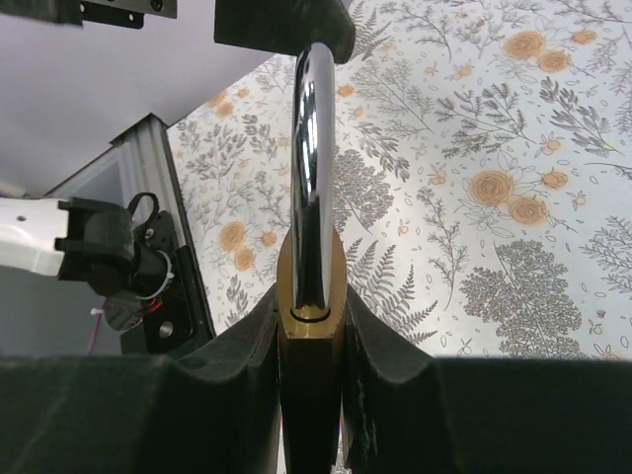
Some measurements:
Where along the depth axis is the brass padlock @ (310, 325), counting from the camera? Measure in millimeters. Depth: 81 mm.
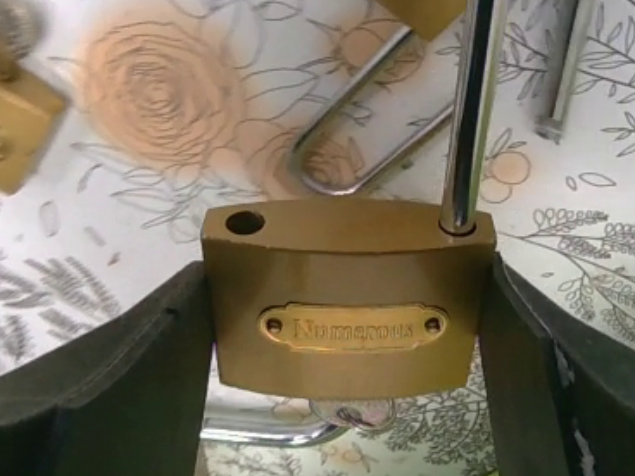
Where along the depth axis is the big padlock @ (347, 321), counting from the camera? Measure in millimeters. Depth: 137 mm.
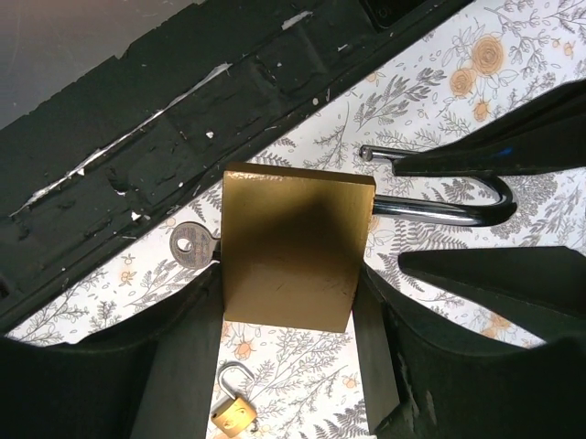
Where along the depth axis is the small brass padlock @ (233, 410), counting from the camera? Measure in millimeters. Depth: 367 mm.
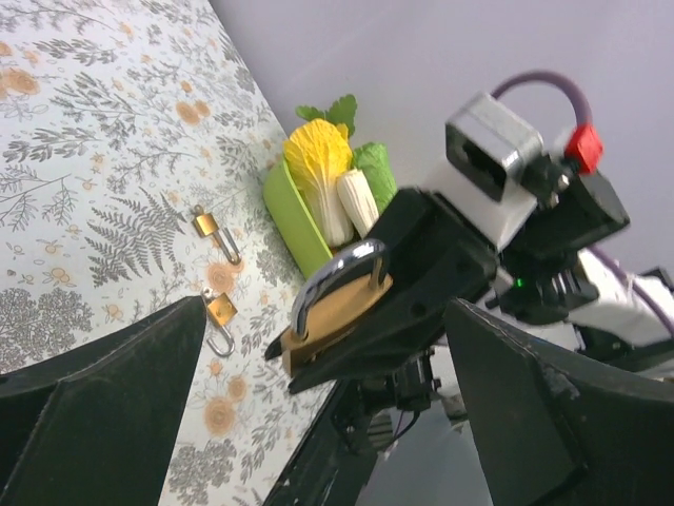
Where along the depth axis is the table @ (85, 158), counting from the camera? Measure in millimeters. Depth: 452 mm.
